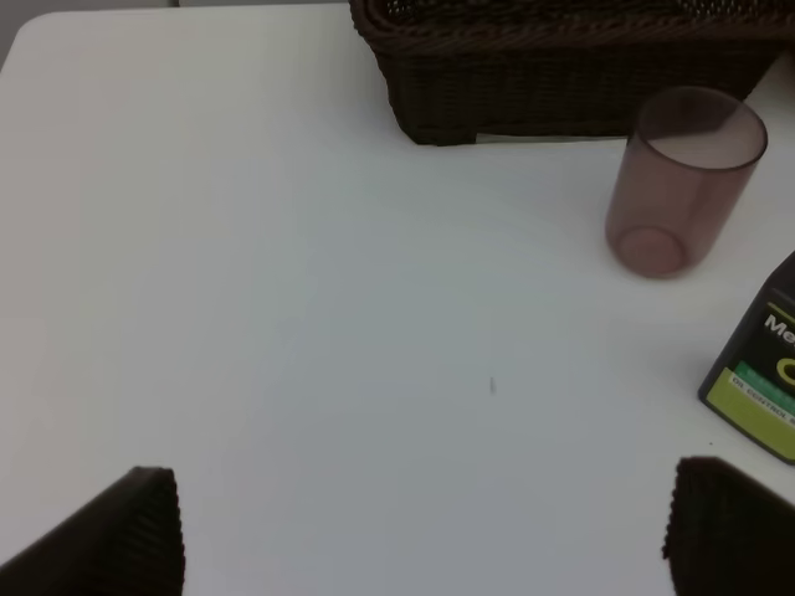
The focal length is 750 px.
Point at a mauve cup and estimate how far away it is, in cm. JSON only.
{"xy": [697, 145], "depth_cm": 43.9}
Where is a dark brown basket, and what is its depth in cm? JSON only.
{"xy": [470, 67], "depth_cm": 49.8}
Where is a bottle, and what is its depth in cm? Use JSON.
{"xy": [749, 384], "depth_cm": 38.1}
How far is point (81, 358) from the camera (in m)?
0.442
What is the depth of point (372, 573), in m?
0.361
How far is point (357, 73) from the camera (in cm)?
62.8
